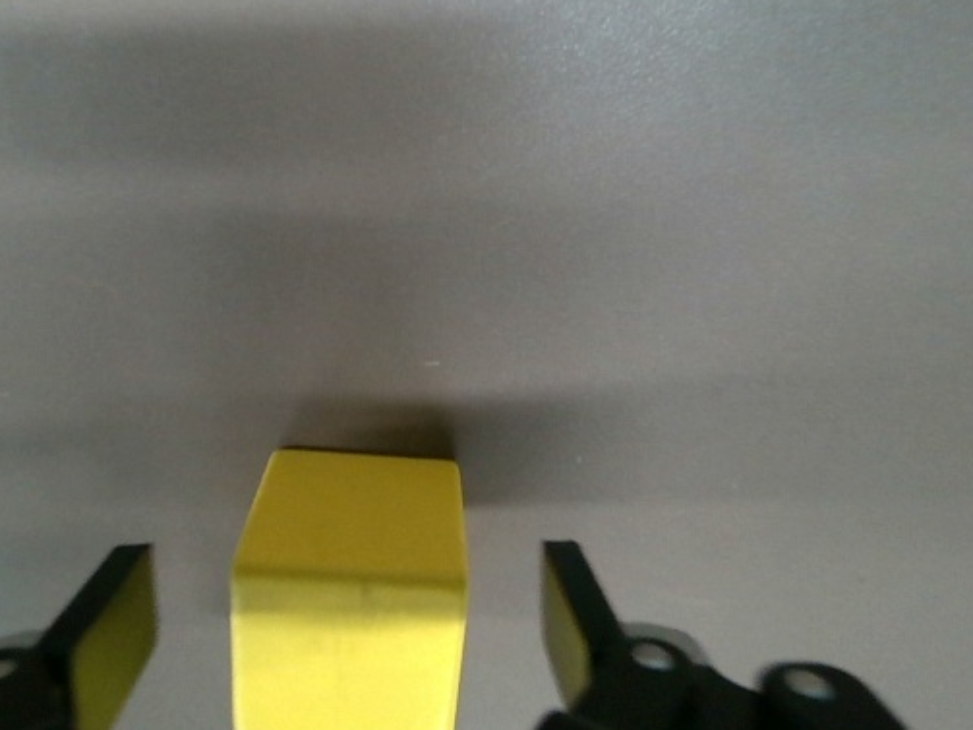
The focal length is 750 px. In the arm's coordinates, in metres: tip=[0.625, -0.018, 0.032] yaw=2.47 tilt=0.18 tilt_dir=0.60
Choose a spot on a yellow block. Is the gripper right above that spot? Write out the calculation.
Yellow block: pixel (347, 587)
Spot straight below the gripper: (348, 564)
Error right in the picture ≈ 0.002 m
Error up in the picture ≈ 0.007 m (measured parallel to the ground, though from here the point appears below the landing spot)
Picture right, in the arm's axes = (cos(yaw), sin(yaw)) = (cos(2.47), sin(2.47)) = (-0.783, 0.622)
Picture up, in the arm's axes = (-sin(yaw), cos(yaw)) = (-0.622, -0.783)
Move = error right × picture right + error up × picture up = 0.002 × (-0.783, 0.622) + 0.007 × (-0.622, -0.783) = (-0.006, -0.004) m
New position = tip + move = (0.625, -0.018) + (-0.006, -0.004) = (0.619, -0.022) m
Distance to move = √((-0.006)² + (-0.004)²) = 0.007 m
Lined up (within 0.02 m)? 0.007 < 0.02, so yes
